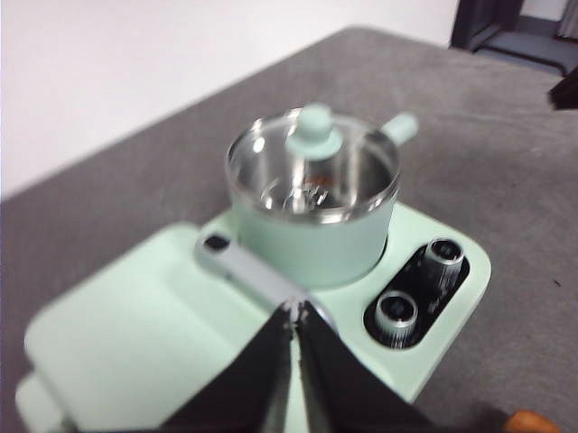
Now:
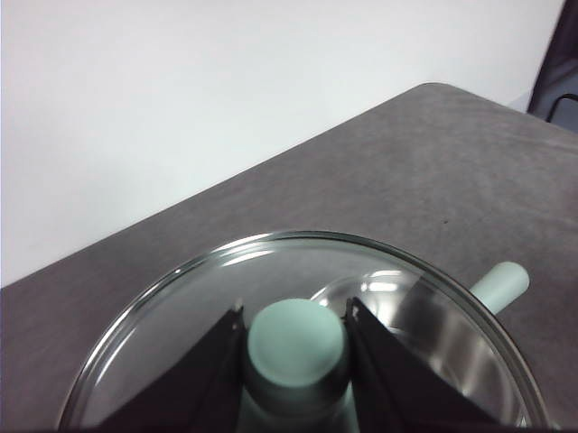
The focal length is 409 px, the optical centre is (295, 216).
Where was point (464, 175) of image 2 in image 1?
[381, 91]
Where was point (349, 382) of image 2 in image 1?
on the gripper
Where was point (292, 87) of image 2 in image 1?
[222, 24]
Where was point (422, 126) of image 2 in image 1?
[344, 59]
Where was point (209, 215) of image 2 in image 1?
[159, 139]
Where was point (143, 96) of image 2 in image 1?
[86, 26]
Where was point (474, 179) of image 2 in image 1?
[389, 93]
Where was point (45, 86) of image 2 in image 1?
[1, 13]
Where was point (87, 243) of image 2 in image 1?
[49, 169]
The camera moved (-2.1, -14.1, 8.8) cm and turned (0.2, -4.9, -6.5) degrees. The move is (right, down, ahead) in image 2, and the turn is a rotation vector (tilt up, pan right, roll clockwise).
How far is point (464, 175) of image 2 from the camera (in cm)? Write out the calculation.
In image 1: (381, 91)
Lens distortion: small
Without the rotation = (381, 91) rotated by (-0.2, 4.9, 6.5) degrees = (432, 102)
Parallax in y = 102 - 175 = -73 px
Pixels from centre = 102 - 216 = -114 px
Depth = (focal length * move down - pixels from centre * move ahead) / parallax = (409 * (-14.1) - (-114) * 8.8) / (-73) = (-5766.9 - (-1003.2)) / (-73) = -4763.7 / (-73) = 65.3 cm
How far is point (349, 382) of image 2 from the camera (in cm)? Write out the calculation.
In image 1: it moves with the camera, so can't triangulate
Depth ≈ 11.0 cm
